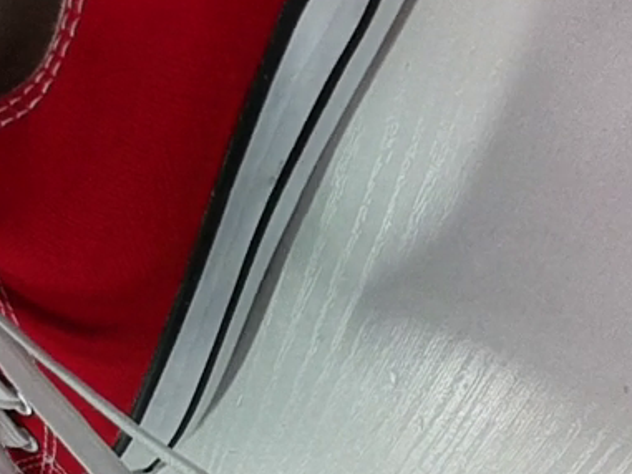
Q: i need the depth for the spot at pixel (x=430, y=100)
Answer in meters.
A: 0.107 m
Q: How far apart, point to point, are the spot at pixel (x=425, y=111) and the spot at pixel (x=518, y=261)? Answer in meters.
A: 0.034 m
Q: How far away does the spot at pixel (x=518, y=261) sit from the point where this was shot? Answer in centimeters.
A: 10.7 cm
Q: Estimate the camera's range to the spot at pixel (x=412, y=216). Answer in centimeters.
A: 11.5 cm
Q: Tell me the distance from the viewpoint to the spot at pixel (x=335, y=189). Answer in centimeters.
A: 12.2 cm
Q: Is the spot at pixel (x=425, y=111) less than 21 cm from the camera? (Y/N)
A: Y
